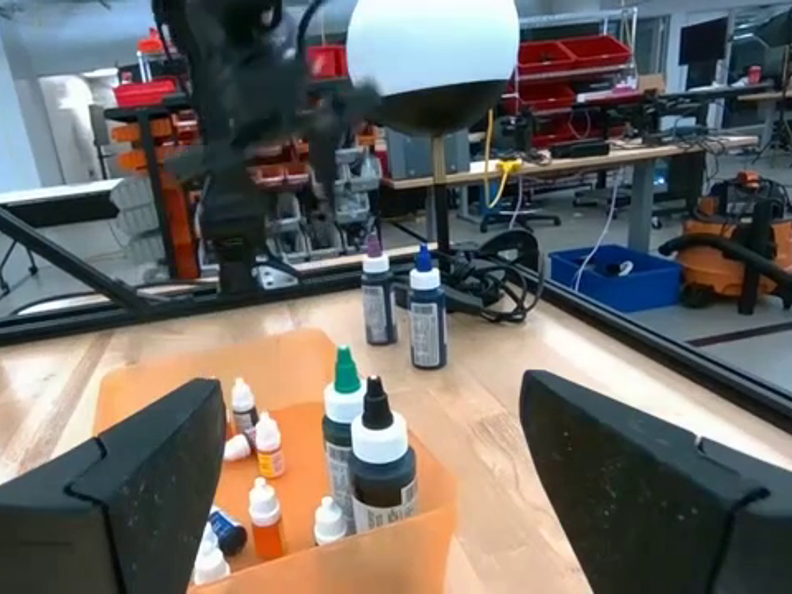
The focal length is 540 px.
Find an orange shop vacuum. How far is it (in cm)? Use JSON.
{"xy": [735, 246], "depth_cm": 232.7}
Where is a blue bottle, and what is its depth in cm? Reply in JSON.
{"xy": [426, 287], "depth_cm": 48.9}
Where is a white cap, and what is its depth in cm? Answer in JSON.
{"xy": [264, 509], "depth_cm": 29.5}
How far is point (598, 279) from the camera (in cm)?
249.4
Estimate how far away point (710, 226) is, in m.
2.48
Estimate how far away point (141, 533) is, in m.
0.07
